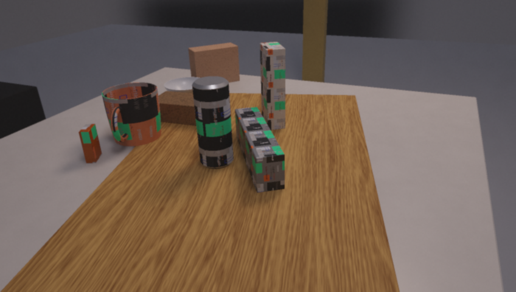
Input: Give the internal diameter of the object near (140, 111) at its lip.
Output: Around 9.1 cm.
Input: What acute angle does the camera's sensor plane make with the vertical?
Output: Around 26°.
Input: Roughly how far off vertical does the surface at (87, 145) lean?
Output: Around 0°.
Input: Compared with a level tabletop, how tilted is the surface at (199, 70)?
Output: Around 90°.
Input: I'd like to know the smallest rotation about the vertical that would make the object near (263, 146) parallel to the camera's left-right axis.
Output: Around 78°.
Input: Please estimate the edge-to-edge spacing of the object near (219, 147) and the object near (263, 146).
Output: Around 1.7 cm.
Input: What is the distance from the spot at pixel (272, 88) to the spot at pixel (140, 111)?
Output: Around 23.1 cm.
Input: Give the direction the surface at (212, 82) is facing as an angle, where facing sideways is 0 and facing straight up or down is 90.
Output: Around 89°.
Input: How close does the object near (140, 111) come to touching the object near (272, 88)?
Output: Around 19.0 cm.
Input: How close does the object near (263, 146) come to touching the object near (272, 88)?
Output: Around 2.7 cm.
